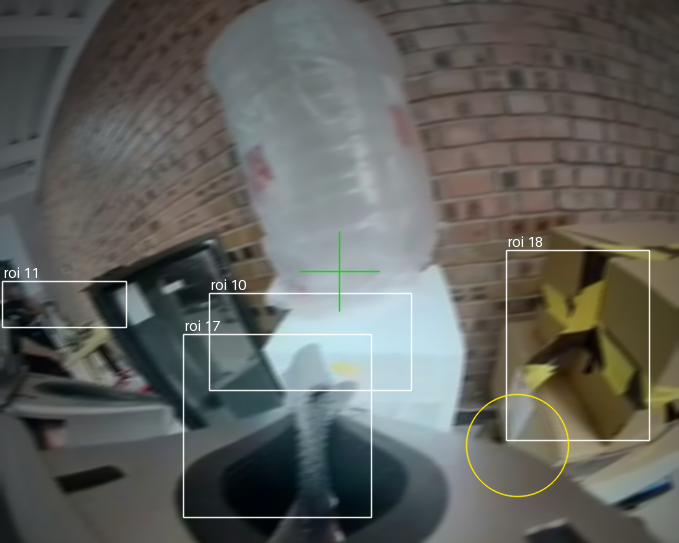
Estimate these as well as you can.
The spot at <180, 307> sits 0.490 m from the camera.
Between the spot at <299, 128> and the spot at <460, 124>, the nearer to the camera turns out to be the spot at <299, 128>.
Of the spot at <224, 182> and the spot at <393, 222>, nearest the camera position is the spot at <393, 222>.
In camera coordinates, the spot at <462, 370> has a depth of 0.222 m.
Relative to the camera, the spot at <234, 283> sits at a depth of 0.569 m.
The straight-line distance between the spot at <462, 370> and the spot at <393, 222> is 0.194 m.
